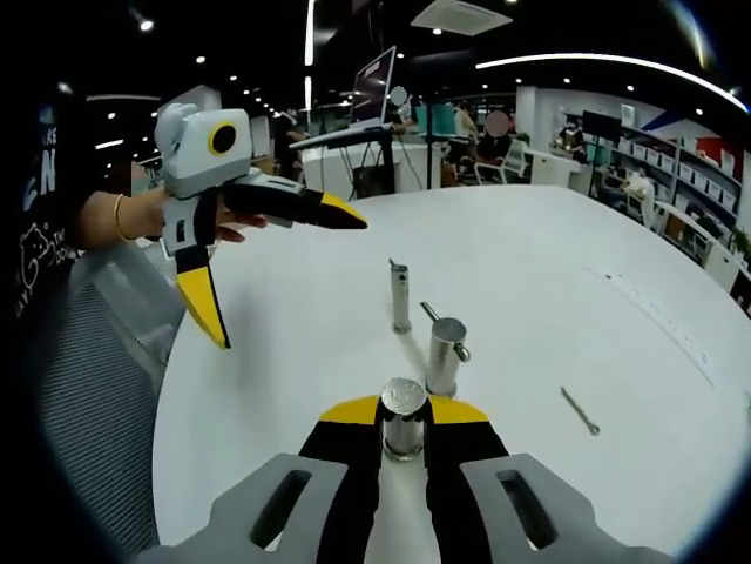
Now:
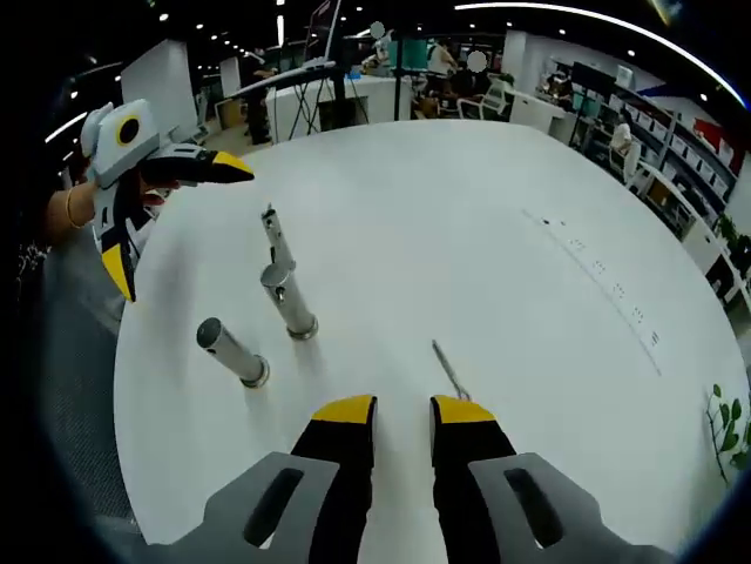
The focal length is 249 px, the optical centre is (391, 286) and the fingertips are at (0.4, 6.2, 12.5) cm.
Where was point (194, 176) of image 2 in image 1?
[290, 215]
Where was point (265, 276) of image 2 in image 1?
[436, 332]
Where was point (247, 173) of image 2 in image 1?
[359, 220]
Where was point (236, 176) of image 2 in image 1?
[344, 223]
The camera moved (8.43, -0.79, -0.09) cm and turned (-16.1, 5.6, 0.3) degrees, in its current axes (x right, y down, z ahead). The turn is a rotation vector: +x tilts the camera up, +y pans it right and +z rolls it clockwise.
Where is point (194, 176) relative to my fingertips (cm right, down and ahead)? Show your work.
In image 1: (290, 215)
Lens distortion: too large to triangulate
Depth by eye ~ 16.7 cm
Right of the camera ~ -19.4 cm
Down from the camera ~ -10.8 cm
From the fingertips = (right, down, depth) - fingertips = (-19.4, -10.8, 16.7) - (0.4, 6.2, 12.5) = (-19.8, -17.0, 4.2) cm
Is that point where the fingertips would close? no
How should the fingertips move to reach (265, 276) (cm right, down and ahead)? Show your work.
In image 1: (436, 332)
Lens distortion: too large to triangulate
Depth by eye ~ 13.3 cm
Right of the camera ~ -7.4 cm
Down from the camera ~ -0.6 cm
From the fingertips = (right, down, depth) - fingertips = (-7.4, -0.6, 13.3) - (0.4, 6.2, 12.5) = (-7.8, -6.8, 0.8) cm
Is that point where the fingertips would close? no
